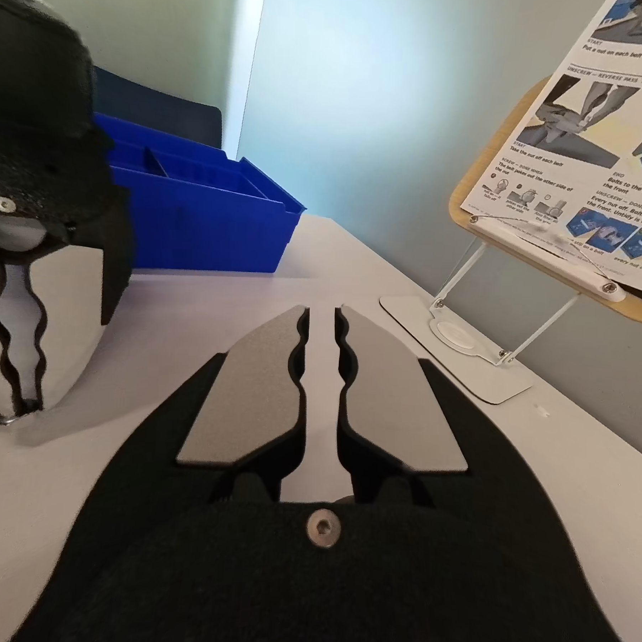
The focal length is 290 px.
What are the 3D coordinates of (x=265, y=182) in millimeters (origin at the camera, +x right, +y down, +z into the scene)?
(-82, -201, 427)

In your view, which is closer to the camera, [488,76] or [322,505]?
[322,505]

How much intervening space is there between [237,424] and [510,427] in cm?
35.7

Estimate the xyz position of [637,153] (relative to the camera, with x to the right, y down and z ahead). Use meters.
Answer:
(0.364, -0.191, 0.334)

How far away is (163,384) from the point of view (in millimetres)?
211

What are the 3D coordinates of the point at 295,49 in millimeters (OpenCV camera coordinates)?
(-76, -800, 869)

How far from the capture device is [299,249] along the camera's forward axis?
0.521 m

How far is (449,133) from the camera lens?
0.554m

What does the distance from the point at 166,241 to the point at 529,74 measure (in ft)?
1.938

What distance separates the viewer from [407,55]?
1.982 feet

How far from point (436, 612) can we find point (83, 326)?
0.180m

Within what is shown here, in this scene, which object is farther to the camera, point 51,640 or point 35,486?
point 35,486

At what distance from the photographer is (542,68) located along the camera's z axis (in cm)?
44.1

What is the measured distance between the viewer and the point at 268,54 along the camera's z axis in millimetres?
971

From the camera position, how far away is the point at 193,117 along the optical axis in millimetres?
970

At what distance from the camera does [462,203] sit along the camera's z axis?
463mm

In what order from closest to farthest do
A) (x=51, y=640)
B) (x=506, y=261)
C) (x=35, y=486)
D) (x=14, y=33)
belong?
(x=51, y=640) < (x=14, y=33) < (x=35, y=486) < (x=506, y=261)

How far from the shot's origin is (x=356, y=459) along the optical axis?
7.1 cm

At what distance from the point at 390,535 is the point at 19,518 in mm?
181

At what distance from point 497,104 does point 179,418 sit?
0.660 m

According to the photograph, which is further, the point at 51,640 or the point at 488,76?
the point at 488,76

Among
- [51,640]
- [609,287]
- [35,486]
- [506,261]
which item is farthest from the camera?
[506,261]

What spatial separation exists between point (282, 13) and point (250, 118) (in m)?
0.304
